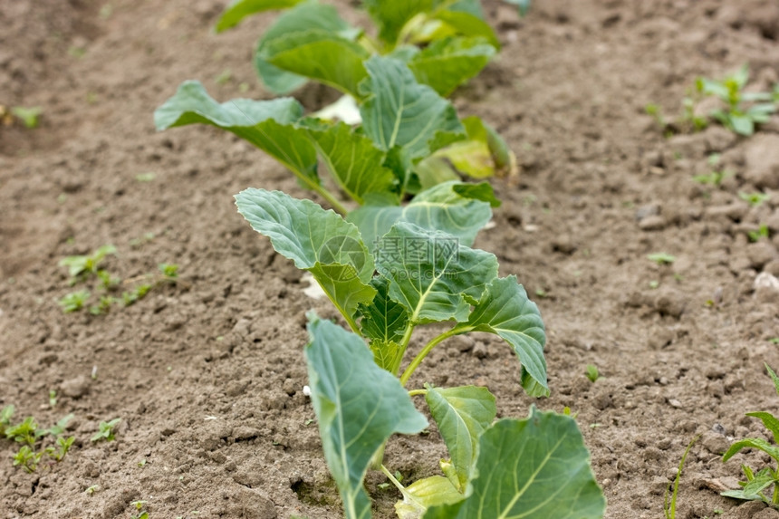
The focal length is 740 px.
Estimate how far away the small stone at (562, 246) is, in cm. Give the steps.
Edges: (551, 246), (576, 246)
Actual size ≈ 10.6 cm
Size in the image = 576 − 551 = 25 px
Depth = focal length × actual size / size in the image = 740 × 10.6 / 25 = 313.8 cm
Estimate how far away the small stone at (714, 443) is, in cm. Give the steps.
Edges: (703, 435), (728, 447)
Actual size ≈ 8.0 cm
Size in the image = √((728 − 703)² + (447 − 435)²) = 28 px
Depth = focal length × actual size / size in the image = 740 × 8.0 / 28 = 211.4 cm
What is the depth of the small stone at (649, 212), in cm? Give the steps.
Edges: (635, 215), (660, 206)
Actual size ≈ 11.4 cm
Size in the image = √((660 − 635)² + (215 − 206)²) = 27 px
Depth = focal length × actual size / size in the image = 740 × 11.4 / 27 = 312.4 cm
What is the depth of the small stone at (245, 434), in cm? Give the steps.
Edges: (231, 435), (259, 431)
Actual size ≈ 7.9 cm
Size in the image = √((259 − 231)² + (435 − 431)²) = 28 px
Depth = focal length × actual size / size in the image = 740 × 7.9 / 28 = 208.8 cm
